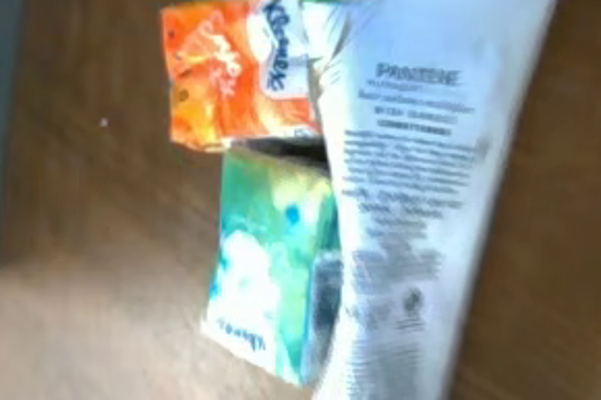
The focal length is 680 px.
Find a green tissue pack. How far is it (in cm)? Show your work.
Location: (272, 309)
Edge pixels: (264, 367), (290, 157)
Size in the image = √((290 - 264)² + (367 - 157)²) = 212 px
Actual size ≈ 7.4 cm
Depth = focal length · actual size / size in the image = 680 · 7.4 / 212 = 23.7 cm
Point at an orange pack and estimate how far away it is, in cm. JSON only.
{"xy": [235, 46], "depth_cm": 23.3}
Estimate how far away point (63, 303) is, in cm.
37.7
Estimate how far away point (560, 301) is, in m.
0.198
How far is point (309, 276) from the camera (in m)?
0.224
